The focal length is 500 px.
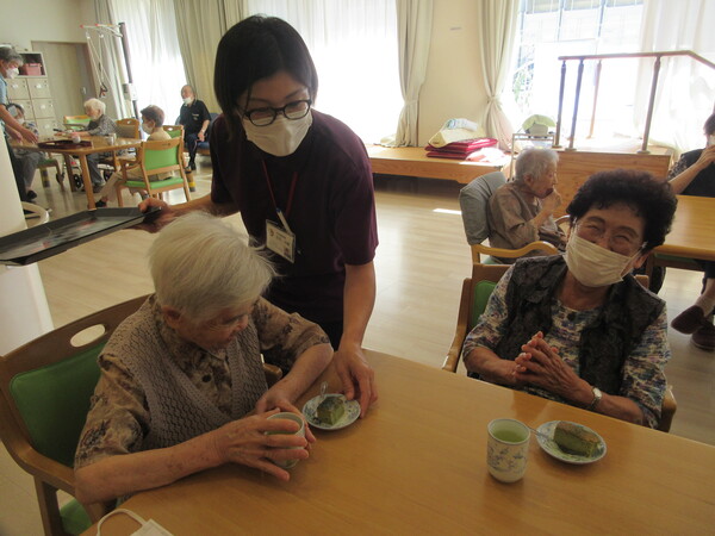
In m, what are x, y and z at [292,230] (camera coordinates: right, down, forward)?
(-0.19, -0.11, 1.43)

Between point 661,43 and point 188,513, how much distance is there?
644 centimetres

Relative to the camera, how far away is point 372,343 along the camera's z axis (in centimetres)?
299

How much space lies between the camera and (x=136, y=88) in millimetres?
10445

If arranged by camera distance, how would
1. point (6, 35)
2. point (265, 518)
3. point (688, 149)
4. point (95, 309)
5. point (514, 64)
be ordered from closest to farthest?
point (265, 518) → point (95, 309) → point (688, 149) → point (514, 64) → point (6, 35)

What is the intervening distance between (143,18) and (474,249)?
10124 millimetres

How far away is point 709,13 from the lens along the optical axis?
16.6ft

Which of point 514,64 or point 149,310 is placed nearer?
point 149,310

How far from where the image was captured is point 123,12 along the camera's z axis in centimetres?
1020

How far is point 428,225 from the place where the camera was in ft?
17.4

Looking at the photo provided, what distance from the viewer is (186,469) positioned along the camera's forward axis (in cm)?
94

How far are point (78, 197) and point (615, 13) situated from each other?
7.14m

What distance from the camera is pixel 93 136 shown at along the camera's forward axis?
22.3 ft

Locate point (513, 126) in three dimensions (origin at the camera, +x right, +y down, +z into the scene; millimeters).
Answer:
(2064, -1874, 6625)

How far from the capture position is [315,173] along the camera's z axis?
136cm

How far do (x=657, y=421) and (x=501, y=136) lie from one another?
19.5 ft

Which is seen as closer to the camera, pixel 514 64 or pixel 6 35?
pixel 514 64

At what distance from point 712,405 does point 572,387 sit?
167cm

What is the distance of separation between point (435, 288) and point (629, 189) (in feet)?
8.00

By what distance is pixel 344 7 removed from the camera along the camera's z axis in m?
7.40

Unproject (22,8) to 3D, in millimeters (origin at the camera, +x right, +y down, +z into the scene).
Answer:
(-6504, -5025, 9680)

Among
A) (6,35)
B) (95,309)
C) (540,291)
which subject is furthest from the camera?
(6,35)

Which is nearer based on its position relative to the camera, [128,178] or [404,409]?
[404,409]
